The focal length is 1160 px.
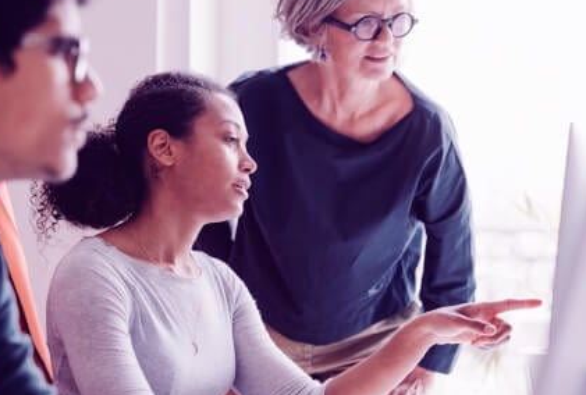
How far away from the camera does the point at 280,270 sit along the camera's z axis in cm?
256

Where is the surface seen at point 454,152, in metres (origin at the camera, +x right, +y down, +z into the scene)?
(0.37, -0.10, 2.66)

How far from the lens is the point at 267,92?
8.57 ft

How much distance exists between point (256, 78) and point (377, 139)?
307 millimetres

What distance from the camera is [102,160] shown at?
202cm

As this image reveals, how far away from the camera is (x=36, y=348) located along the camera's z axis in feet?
6.18

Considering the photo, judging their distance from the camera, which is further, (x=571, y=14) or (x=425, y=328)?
(x=571, y=14)

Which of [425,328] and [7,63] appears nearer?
[7,63]

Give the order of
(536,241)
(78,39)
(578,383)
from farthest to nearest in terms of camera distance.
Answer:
(536,241), (78,39), (578,383)

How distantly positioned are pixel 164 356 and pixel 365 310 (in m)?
0.86

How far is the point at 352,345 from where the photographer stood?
2599 millimetres

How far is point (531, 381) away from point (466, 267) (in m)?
0.89

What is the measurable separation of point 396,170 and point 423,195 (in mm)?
102

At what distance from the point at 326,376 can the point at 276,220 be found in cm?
37

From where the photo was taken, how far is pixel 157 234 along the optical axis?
1991 mm

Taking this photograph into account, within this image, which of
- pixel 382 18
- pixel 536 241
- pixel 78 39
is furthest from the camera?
pixel 536 241

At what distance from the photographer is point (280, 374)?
1999 mm

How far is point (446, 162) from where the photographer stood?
262 cm

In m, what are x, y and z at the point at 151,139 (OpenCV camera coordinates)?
(-0.25, -0.10, 2.05)

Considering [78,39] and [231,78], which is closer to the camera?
[78,39]

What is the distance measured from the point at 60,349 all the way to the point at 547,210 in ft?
5.58

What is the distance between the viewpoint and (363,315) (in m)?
2.62

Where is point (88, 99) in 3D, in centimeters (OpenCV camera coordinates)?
(-21, -10, 118)
